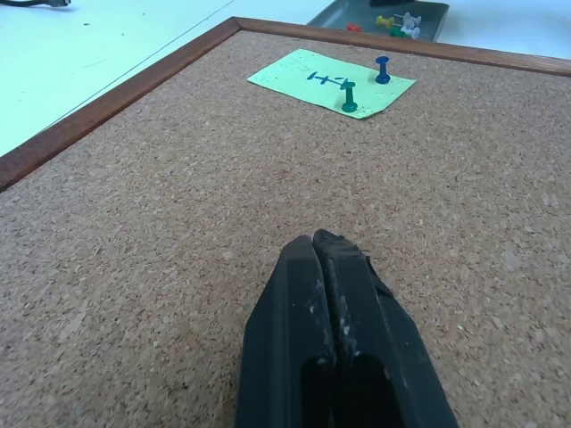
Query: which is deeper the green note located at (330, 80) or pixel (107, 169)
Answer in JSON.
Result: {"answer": "green note located at (330, 80)"}
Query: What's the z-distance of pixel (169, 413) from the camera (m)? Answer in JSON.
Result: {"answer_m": 0.080}
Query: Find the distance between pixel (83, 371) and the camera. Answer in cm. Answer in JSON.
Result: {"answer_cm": 8.7}
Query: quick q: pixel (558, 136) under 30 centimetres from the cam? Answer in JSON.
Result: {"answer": true}
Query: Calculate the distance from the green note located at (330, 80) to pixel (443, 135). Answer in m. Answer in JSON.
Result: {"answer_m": 0.069}
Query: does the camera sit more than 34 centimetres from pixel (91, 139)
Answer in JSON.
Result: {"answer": false}
